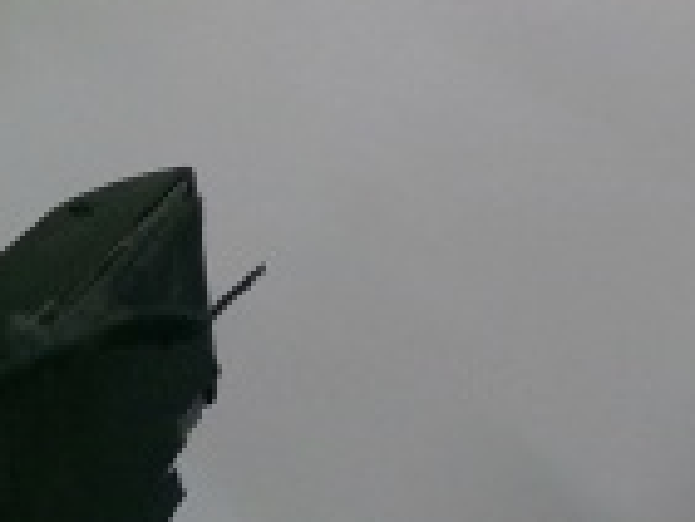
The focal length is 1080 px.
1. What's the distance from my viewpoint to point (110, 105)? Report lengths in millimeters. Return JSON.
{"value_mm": 218}
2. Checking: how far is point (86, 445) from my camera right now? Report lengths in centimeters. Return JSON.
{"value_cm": 7.9}
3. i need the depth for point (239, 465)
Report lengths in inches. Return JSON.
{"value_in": 7.0}
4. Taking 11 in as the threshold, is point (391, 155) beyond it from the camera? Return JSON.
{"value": false}
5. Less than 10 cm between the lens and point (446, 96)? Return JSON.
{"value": false}
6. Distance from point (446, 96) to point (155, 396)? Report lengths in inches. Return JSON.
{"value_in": 5.2}
